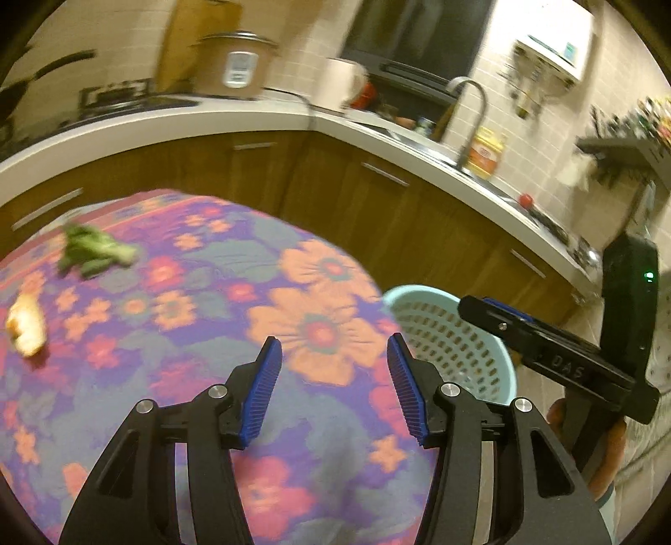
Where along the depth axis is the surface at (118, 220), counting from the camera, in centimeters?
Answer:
Approximately 24.4cm.
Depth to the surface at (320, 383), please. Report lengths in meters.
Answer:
0.193m or so.
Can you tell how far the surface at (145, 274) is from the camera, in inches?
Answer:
Close to 8.2in.
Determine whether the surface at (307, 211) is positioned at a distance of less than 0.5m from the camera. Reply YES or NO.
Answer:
NO
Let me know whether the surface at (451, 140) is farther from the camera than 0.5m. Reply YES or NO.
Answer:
YES
